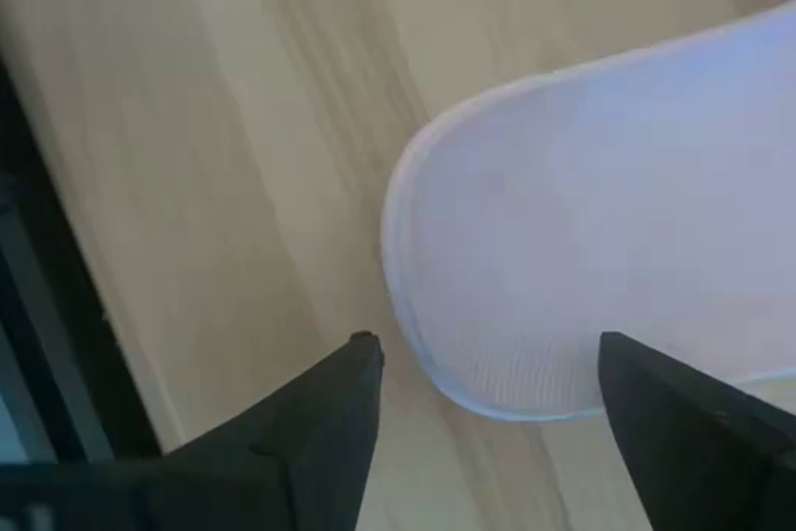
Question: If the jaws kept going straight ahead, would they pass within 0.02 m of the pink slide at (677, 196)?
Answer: no

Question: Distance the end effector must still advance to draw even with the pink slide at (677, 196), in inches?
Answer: 1.2 in.

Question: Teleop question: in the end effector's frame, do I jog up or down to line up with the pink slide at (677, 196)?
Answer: Up.

